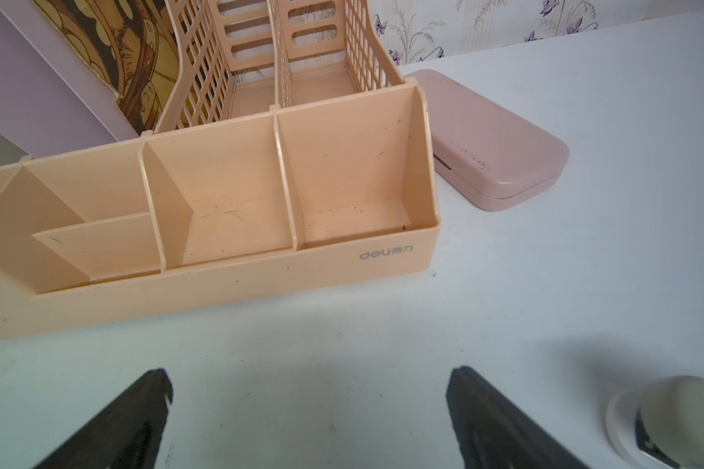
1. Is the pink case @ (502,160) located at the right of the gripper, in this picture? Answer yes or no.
Yes.
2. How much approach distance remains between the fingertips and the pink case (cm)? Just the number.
13.9
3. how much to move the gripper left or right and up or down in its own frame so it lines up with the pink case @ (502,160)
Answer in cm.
right: 13.6, then up: 2.7
